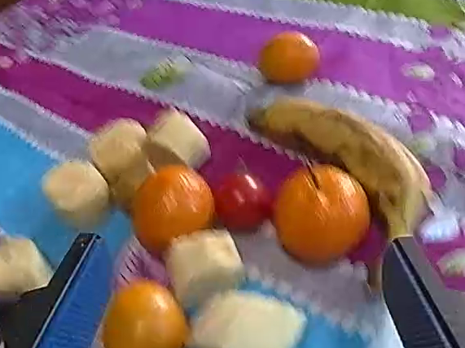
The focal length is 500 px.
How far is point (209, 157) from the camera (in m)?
0.288
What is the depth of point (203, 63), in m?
0.365
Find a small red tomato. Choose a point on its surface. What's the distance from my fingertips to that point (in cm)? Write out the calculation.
Where the fingertips would meet: pixel (253, 252), depth ≈ 12.9 cm
Small red tomato: pixel (243, 200), depth ≈ 23.5 cm
Forward = object depth - fingertip depth = 23.5 - 12.9 = 10.6 cm
Right of the fingertips ≈ -0.4 cm
Down from the fingertips ≈ 0.4 cm
Total distance = sqrt(forward^2 + right^2 + down^2) = sqrt(10.6^2 + (-0.4)^2 + 0.4^2) = 10.6 cm
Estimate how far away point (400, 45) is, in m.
0.334
